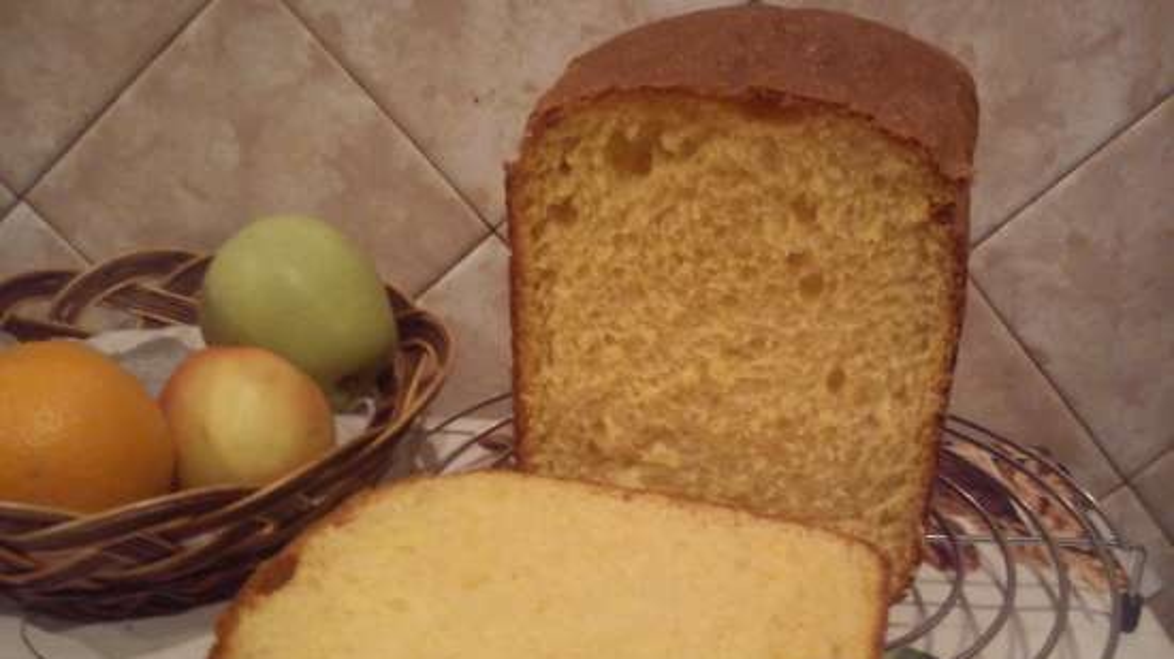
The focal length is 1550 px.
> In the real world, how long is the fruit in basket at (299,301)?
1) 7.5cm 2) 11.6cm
1
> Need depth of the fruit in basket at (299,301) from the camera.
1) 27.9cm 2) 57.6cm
2
